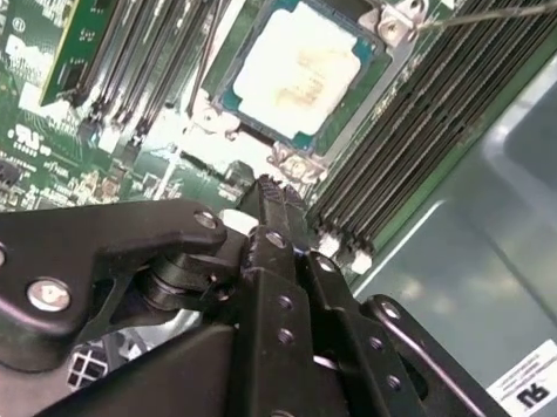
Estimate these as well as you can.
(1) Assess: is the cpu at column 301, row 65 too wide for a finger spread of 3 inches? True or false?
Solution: False.
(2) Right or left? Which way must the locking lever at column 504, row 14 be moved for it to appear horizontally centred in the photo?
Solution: Left.
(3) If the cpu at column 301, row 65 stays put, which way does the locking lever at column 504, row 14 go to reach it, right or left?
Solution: Left.
